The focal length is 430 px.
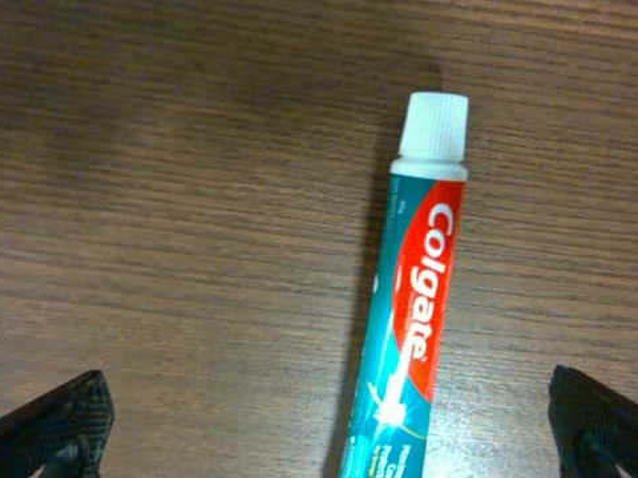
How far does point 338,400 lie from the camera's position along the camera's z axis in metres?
0.154

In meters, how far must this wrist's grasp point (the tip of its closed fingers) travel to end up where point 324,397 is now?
0.063

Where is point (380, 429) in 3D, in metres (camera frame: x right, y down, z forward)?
(0.020, 0.061, 0.138)

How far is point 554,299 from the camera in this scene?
5.84 inches

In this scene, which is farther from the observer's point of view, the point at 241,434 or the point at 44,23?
the point at 241,434

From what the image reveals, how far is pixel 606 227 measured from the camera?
0.473 ft

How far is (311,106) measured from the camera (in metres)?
0.136

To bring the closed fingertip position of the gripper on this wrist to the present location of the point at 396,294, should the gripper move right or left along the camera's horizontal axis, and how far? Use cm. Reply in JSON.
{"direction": "right", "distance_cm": 2.3}

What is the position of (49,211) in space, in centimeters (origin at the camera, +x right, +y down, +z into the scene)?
(-8.8, -0.9, 14.1)

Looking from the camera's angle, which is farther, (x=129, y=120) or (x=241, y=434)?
(x=241, y=434)

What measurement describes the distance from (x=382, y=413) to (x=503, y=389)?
50 millimetres

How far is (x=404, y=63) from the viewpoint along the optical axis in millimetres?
134

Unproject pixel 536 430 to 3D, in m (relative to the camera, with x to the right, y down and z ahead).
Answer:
(0.080, 0.070, 0.157)

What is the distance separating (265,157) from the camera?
0.139m

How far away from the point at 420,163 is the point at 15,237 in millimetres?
132

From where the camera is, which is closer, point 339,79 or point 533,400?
point 339,79

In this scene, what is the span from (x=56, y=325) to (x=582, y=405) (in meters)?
0.156

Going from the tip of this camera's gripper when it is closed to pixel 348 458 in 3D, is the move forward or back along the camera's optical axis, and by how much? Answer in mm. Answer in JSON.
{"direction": "forward", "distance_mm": 48}

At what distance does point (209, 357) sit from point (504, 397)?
10.6 cm

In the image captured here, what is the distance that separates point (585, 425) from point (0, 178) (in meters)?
0.173

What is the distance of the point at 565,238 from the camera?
5.70 inches

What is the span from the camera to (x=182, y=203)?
0.141m

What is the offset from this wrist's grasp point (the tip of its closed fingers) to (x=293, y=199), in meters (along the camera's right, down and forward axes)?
(-0.008, -0.047, 0.046)

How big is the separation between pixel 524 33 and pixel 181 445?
18.1cm

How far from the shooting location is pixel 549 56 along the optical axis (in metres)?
0.134
